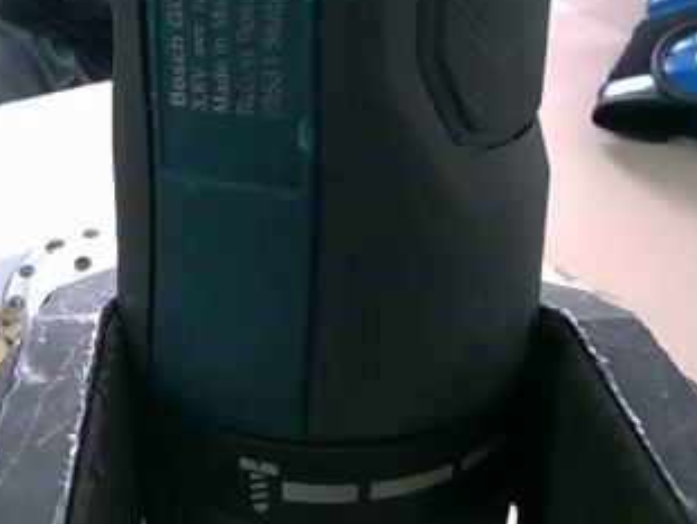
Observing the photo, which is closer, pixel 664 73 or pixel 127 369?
pixel 127 369

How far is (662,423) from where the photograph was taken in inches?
2.71

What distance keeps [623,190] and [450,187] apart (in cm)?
44.2

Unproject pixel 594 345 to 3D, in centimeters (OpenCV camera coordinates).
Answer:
(2.1, 0.7, 7.8)

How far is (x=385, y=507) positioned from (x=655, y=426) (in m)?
0.023

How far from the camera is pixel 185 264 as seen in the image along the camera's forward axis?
0.231ft

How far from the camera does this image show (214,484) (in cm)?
7.7

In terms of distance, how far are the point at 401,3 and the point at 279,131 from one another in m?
0.012

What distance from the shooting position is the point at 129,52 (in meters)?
0.066

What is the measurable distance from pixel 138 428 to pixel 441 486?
28mm

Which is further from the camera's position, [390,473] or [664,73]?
[664,73]

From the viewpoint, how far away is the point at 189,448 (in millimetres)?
77

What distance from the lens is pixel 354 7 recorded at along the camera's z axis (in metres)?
0.060

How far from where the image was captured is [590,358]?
0.249ft

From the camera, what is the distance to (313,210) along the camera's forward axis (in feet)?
0.215

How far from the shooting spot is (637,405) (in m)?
0.071

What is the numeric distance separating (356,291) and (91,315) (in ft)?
0.085

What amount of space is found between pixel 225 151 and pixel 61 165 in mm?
492

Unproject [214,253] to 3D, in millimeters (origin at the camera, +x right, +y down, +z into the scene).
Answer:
(-10, -1, 69)

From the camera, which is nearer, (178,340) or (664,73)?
(178,340)

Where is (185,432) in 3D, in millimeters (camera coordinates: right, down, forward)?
(-14, 15, 77)
